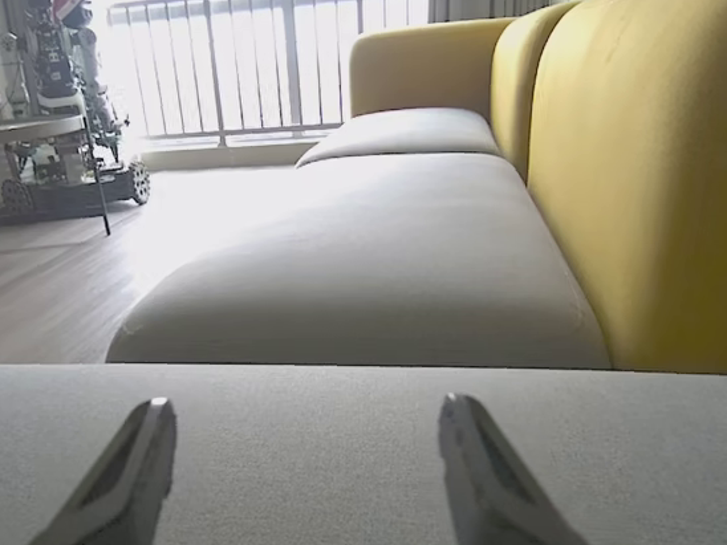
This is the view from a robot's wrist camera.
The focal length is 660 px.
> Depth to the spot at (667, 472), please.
~0.365 m
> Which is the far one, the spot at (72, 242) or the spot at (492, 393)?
the spot at (72, 242)
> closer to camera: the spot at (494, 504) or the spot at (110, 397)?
the spot at (494, 504)
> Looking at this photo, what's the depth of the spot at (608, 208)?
~0.786 m
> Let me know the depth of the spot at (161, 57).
~4.071 m
